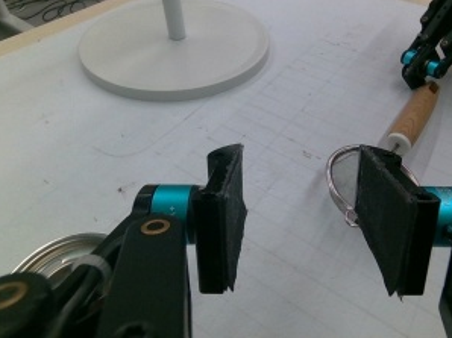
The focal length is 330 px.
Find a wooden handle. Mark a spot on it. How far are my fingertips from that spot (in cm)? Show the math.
Where the fingertips would meet: pixel (296, 177), depth ≈ 11.4 cm
Wooden handle: pixel (405, 131), depth ≈ 26.5 cm
Forward = object depth − fingertip depth = 26.5 − 11.4 = 15.1 cm
Right of the fingertips ≈ 10.1 cm
Down from the fingertips ≈ -2.8 cm
Total distance = √(forward² + right² + down²) = √(15.1² + 10.1² + (-2.8)²) = 18.4 cm
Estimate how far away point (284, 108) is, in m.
0.314
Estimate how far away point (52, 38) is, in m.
0.380
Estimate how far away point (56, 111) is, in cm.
29.7
